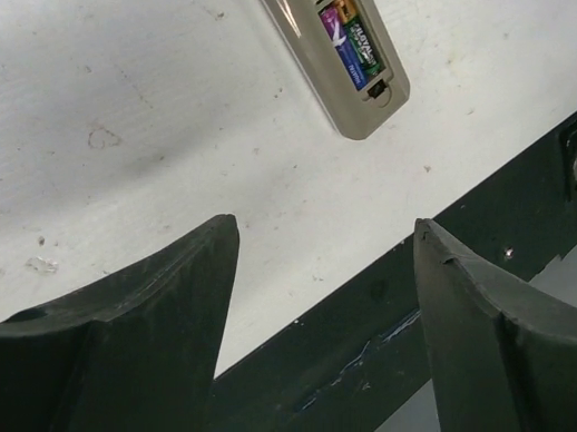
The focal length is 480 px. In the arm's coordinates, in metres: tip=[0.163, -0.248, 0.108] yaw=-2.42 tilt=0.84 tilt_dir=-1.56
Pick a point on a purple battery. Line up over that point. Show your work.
Purple battery: pixel (335, 30)
Going straight down, the gripper lands at: (207, 156)
Offset right in the image ≈ 0.059 m
Offset up in the image ≈ 0.058 m
Image right, in the arm's axes = (cos(yaw), sin(yaw)) = (cos(-2.42), sin(-2.42)) = (-0.751, -0.661)
Image up, in the arm's axes = (-sin(yaw), cos(yaw)) = (0.661, -0.751)
Move = offset right × image right + offset up × image up = 0.059 × (-0.751, -0.661) + 0.058 × (0.661, -0.751) = (-0.006, -0.083) m
Goal = tip + move = (0.163, -0.248) + (-0.006, -0.083) = (0.157, -0.331) m
Distance to move = √((-0.006)² + (-0.083)²) = 0.083 m
Lined up before moving (within 0.02 m)? 0.083 ≥ 0.02, so no
